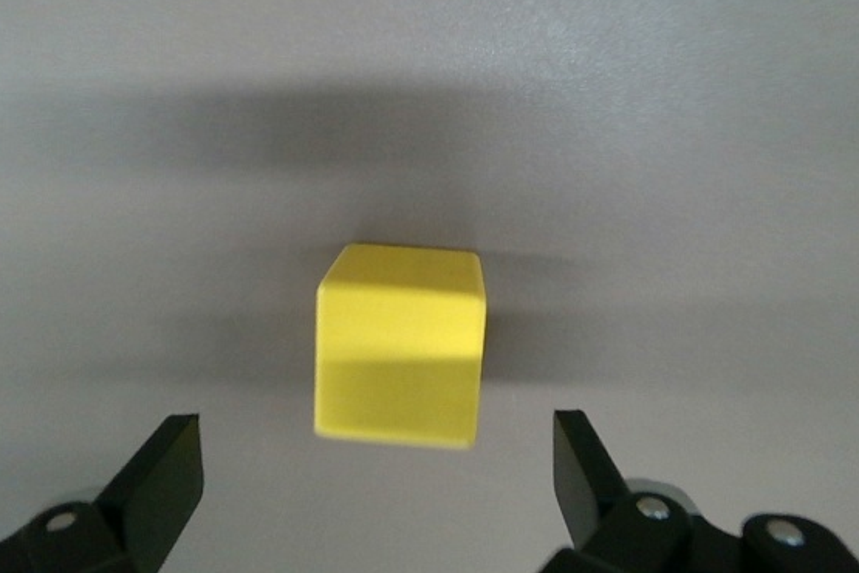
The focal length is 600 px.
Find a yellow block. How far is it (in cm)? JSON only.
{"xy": [401, 310], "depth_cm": 17.7}
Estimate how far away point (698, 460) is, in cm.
22.5
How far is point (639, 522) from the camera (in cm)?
10.0
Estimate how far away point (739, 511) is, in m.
0.23
